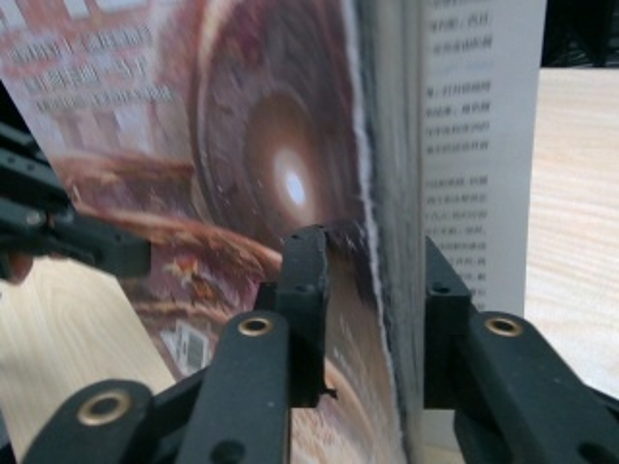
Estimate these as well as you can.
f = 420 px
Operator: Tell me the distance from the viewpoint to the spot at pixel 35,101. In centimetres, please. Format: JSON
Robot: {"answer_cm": 15.6}
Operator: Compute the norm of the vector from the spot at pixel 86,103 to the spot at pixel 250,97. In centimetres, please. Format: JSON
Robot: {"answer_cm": 7.1}
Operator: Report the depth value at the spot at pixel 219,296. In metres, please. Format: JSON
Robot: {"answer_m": 0.174}
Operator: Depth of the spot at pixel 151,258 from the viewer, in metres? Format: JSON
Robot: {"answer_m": 0.186}
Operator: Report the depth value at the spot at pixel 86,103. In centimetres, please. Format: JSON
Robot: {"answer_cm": 14.7}
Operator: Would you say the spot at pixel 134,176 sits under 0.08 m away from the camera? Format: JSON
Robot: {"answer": false}
